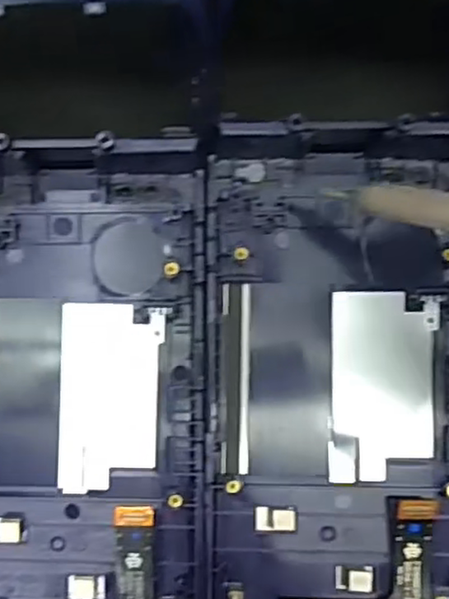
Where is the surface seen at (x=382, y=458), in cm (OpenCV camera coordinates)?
(4.6, 4.8, 19.5)

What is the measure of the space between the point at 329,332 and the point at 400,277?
0.026m

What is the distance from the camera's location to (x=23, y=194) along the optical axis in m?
0.197

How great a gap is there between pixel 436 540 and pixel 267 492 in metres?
0.051

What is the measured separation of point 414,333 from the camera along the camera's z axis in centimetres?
20.1

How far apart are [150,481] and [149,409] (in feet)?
0.070

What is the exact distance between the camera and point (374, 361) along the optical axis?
0.200m

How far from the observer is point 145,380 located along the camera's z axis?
191mm

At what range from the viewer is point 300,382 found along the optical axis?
0.197 m

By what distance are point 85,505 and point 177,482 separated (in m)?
0.029

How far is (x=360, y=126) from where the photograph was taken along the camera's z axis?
0.632ft

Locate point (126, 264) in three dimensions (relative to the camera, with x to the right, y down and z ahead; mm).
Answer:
(-30, -10, 196)

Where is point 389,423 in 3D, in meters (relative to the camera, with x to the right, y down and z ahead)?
(0.048, 0.037, 0.197)

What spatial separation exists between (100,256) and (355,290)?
0.254ft

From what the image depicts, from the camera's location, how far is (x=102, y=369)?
191 mm

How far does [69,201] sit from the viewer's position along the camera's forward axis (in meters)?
0.199

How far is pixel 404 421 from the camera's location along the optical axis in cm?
19.7

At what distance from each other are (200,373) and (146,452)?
0.094ft
